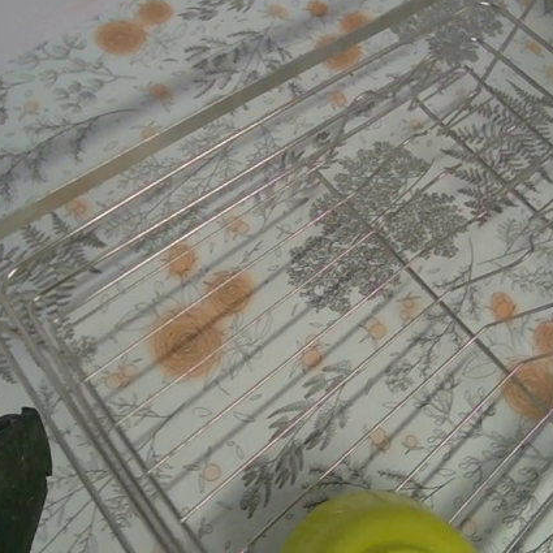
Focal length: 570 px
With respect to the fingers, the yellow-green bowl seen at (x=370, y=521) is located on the right.
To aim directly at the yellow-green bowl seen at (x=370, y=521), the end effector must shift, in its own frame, down.
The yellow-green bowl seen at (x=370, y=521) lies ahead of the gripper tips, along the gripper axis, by 10.2 cm.
